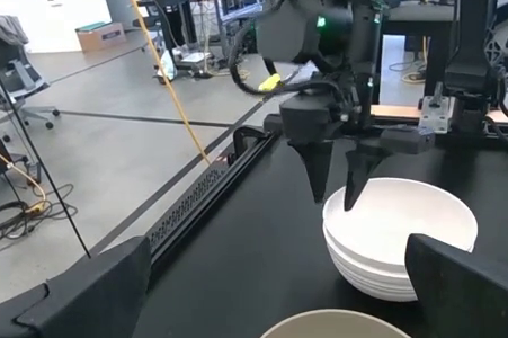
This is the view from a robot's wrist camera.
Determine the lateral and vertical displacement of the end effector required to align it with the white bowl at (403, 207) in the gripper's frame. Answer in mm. right: 169 mm / down: 106 mm
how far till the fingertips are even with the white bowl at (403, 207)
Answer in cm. ~29.1 cm
